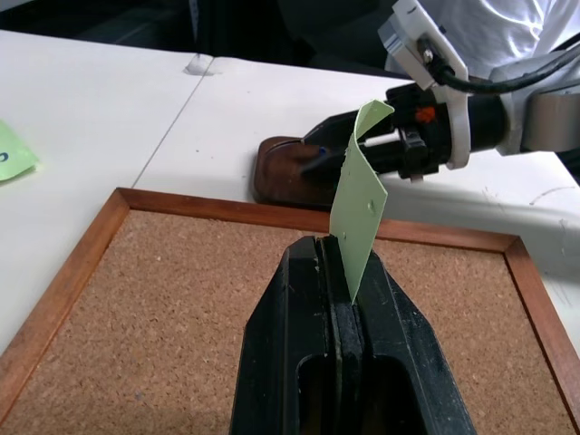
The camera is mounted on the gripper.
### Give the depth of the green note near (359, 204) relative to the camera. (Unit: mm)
It's about 75 millimeters away.

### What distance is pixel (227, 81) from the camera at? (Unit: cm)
It's 45.9 centimeters away.

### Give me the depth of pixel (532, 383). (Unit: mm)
Estimated at 188 millimeters.

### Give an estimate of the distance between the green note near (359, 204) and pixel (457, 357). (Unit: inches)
Roughly 6.5 inches in a straight line.

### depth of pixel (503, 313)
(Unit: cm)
Pixel (503, 313) sits about 21.9 centimeters away.

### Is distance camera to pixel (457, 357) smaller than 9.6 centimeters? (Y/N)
N

